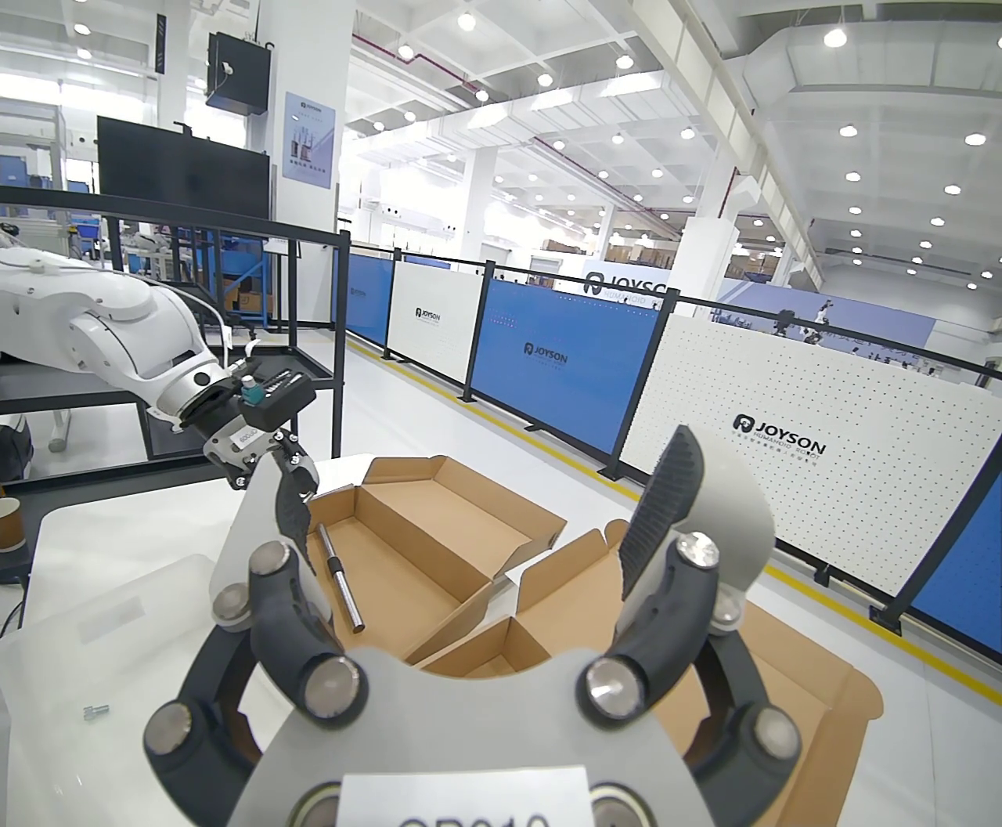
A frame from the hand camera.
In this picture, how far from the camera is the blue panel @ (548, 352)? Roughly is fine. 2.3 m
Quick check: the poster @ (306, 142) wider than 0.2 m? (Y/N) Y
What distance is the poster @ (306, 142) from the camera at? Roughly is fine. 2.5 m
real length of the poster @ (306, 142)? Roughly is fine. 0.6 m
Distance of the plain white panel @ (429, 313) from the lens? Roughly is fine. 3.1 m
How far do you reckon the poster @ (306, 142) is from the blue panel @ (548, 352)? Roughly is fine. 2.3 m
